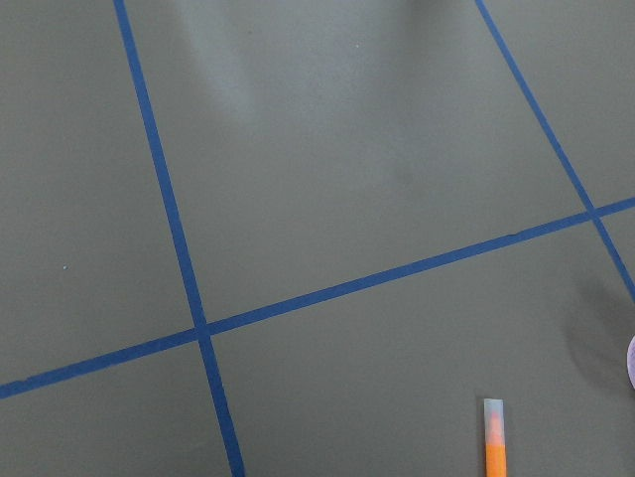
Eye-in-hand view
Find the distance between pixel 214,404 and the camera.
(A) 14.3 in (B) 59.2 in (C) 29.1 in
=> (A)
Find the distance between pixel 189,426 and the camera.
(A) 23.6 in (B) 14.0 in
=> (B)
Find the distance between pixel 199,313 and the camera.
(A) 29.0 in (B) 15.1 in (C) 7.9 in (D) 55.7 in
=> (B)
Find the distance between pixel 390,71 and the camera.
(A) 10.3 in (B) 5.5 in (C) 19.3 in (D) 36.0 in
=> (C)
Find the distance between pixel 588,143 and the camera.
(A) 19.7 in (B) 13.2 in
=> (A)
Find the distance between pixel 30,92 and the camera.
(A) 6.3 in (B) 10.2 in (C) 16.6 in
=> (C)
